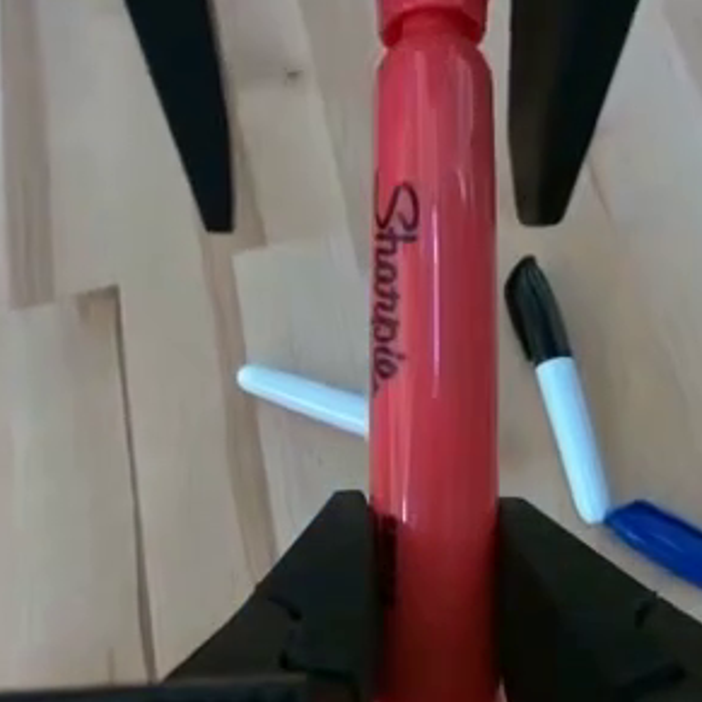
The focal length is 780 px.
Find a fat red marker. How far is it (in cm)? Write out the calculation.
Position in the image: (435, 268)
Edge pixels: (373, 360), (496, 358)
Apparent size = √((496 - 373)² + (360 - 358)²) = 123 px
Actual size ≈ 1.6 cm
Distance from the camera = focal length × actual size / apparent size = 780 × 1.6 / 123 = 10.1 cm
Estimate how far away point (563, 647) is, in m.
0.071
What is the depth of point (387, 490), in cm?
9.8
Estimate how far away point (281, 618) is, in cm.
7.0
